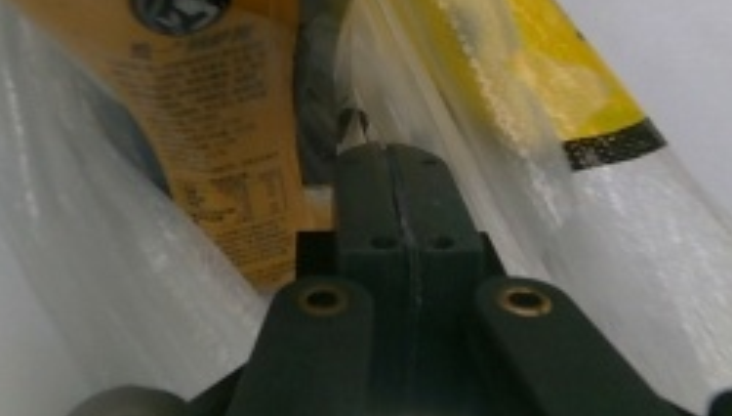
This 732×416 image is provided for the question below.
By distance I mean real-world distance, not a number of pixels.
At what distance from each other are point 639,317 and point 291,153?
0.11 meters

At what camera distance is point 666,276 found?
164 millimetres

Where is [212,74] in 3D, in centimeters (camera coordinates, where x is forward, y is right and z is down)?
(8.1, -2.0, -1.7)

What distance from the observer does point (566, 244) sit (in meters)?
0.17

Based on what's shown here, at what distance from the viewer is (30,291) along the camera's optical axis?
167mm

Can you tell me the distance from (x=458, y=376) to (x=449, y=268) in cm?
1.3

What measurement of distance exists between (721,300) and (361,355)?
0.14 m

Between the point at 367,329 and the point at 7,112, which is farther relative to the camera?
the point at 7,112

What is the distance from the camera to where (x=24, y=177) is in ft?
0.58

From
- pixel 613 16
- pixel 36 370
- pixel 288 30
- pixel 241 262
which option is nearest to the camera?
pixel 288 30

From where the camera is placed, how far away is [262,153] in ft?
0.29

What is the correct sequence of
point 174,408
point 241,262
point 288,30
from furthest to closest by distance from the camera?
1. point 241,262
2. point 288,30
3. point 174,408

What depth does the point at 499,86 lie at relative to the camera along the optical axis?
0.17m

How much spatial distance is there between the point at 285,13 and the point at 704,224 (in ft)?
0.48

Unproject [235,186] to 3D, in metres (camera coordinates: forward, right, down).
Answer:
(0.100, -0.021, -0.004)

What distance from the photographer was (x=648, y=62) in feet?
0.69

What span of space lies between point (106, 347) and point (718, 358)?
0.15 meters

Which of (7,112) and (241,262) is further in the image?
(7,112)

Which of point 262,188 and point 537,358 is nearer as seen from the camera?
point 537,358

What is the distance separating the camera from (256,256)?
0.13m

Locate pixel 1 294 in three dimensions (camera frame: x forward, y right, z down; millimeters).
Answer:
(166, -98, 23)

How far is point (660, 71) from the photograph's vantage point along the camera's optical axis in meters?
0.21

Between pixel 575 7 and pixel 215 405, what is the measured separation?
0.20 m
